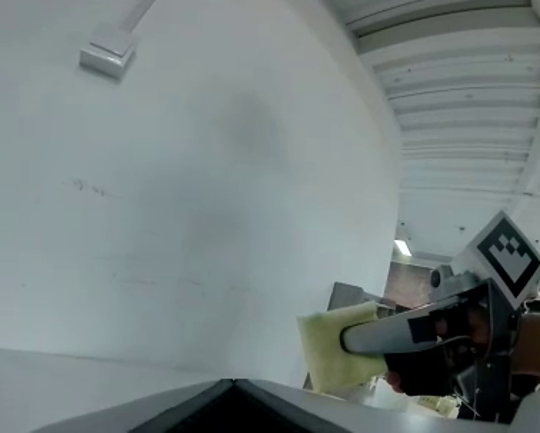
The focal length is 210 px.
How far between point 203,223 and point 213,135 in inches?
8.19

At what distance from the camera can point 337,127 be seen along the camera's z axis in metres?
0.945

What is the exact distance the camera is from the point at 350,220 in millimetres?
1030

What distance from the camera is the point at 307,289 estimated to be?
30.31 inches

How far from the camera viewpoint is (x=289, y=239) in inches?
27.07

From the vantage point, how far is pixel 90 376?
0.671ft

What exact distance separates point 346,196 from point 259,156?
0.540 m

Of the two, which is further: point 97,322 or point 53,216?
point 97,322

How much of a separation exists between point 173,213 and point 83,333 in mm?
296

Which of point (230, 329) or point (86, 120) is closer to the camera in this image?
point (86, 120)

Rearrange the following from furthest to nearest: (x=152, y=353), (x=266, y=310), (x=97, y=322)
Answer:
(x=266, y=310) → (x=152, y=353) → (x=97, y=322)

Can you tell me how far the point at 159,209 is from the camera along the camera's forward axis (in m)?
0.394

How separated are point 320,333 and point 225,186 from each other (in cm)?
41.2

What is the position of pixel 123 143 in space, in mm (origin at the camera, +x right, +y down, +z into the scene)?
(-260, -150, 349)

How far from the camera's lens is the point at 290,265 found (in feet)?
2.275

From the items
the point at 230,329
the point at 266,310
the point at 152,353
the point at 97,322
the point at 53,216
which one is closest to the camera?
the point at 53,216

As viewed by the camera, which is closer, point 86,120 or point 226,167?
point 86,120

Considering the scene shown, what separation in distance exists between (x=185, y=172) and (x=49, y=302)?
36.3 cm

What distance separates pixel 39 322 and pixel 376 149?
5.346ft

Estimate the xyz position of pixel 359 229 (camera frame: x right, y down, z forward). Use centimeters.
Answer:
(45.8, 5.3, 111.1)

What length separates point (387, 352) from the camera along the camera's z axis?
14.9 cm

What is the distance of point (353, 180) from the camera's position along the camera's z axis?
1050mm

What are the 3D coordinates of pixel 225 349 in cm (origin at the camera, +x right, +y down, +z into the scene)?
(-11.2, 35.0, 48.8)
